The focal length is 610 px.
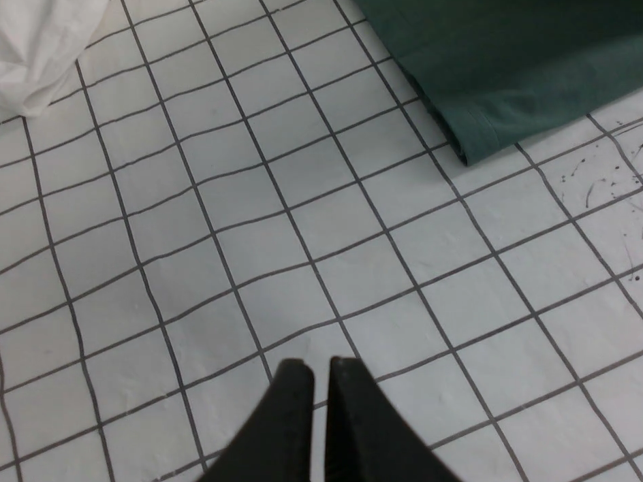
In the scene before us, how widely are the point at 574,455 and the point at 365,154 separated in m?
0.205

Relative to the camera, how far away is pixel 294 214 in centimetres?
37.4

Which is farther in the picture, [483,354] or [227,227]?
[227,227]

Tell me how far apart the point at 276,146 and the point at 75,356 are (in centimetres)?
17.6

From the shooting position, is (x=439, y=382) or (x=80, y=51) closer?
(x=439, y=382)

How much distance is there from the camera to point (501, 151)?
0.378 metres

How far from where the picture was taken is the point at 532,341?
324 millimetres

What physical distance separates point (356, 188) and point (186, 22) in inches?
7.81

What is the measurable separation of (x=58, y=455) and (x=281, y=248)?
16.4 cm

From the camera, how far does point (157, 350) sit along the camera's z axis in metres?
0.344

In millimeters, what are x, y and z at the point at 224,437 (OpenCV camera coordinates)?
(-51, 102, 318)

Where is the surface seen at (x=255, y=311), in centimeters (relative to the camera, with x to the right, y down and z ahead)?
(-3.8, 4.0, 34.6)

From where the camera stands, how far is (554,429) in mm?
304

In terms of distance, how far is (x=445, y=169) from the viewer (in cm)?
37.7

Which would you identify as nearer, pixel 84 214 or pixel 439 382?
pixel 439 382

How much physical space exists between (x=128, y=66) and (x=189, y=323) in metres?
0.210

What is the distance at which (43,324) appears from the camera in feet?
1.179

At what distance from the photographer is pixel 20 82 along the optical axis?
1.410 ft

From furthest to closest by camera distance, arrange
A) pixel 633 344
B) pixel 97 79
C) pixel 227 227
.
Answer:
pixel 97 79 > pixel 227 227 > pixel 633 344

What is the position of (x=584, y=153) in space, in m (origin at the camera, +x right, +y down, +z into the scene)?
(0.155, -0.052, 0.371)

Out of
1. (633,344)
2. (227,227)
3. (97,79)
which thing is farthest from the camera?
(97,79)

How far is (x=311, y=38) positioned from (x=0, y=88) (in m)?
0.219

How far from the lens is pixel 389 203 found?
0.371 meters
